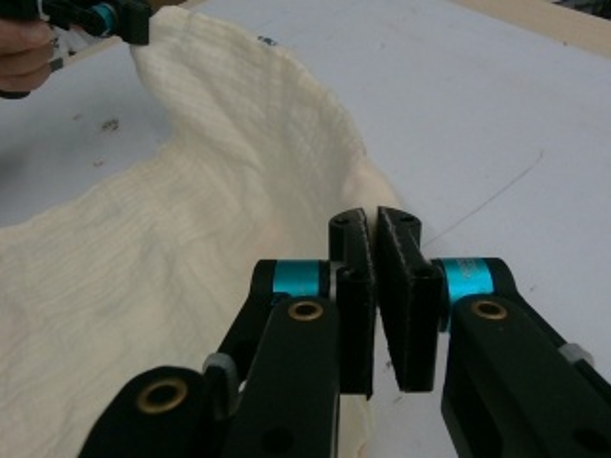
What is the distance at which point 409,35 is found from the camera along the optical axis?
14.86 inches

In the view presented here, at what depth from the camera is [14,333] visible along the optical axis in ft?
0.87

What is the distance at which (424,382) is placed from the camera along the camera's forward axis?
0.267 ft

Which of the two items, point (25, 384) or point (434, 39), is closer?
point (25, 384)

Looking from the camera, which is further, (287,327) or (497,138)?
(497,138)

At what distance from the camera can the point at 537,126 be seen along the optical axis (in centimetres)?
26.8

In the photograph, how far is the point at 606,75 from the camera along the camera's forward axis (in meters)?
0.28

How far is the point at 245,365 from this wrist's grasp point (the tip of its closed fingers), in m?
0.05

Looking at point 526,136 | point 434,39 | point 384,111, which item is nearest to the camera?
point 526,136

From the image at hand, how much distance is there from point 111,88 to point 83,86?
0.149ft

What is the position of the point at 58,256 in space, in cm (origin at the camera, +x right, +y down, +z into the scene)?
(-17.3, 1.9, 29.9)

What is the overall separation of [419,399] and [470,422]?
12.8 centimetres

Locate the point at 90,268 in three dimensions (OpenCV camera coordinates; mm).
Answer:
(-143, 26, 284)

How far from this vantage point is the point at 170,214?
29.8cm

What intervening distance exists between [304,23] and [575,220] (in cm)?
34.2

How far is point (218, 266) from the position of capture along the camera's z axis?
0.844 feet

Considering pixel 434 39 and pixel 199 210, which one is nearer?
pixel 199 210

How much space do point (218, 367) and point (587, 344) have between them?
0.18 metres

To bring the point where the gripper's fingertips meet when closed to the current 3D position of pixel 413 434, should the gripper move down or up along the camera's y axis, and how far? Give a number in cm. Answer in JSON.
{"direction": "down", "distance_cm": 8.1}

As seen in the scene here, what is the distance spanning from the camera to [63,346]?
0.25m

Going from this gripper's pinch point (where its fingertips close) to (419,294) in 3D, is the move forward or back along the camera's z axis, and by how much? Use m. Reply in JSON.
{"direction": "back", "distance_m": 0.035}

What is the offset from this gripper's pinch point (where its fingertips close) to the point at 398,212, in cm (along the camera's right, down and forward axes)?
(1.0, -1.1, 0.0)

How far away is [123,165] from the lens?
35.1 centimetres

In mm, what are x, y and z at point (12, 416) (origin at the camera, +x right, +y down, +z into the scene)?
(-155, 100, 228)

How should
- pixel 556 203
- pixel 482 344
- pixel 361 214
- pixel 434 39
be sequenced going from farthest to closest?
pixel 434 39 > pixel 556 203 > pixel 361 214 > pixel 482 344

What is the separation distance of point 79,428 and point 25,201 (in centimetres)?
21.8

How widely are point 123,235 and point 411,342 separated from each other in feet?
0.86
